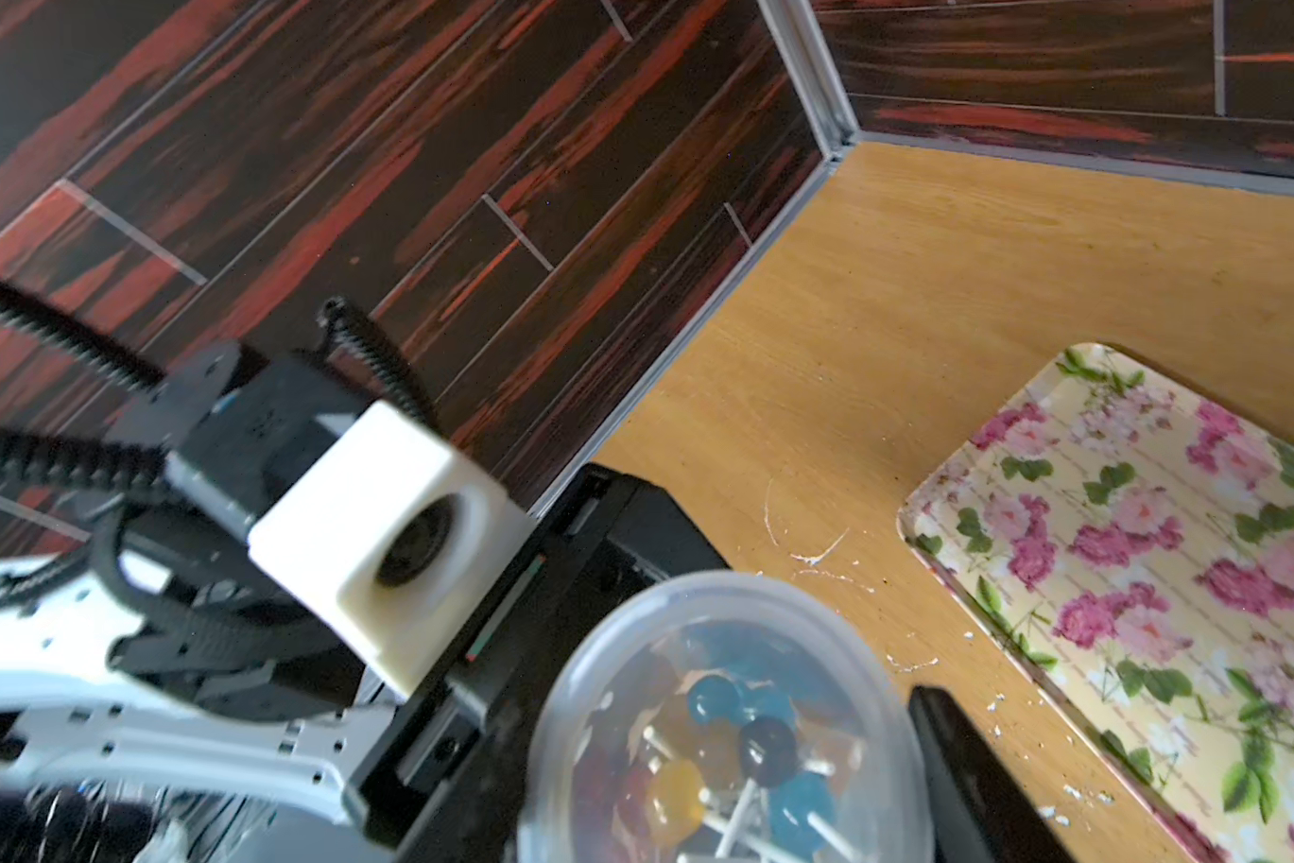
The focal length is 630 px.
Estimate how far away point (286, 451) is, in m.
0.116
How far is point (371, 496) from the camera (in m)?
0.111
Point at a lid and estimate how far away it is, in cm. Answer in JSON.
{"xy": [725, 593], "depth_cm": 9.6}
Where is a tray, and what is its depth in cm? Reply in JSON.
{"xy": [1264, 593], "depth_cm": 37.0}
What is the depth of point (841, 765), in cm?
8.9
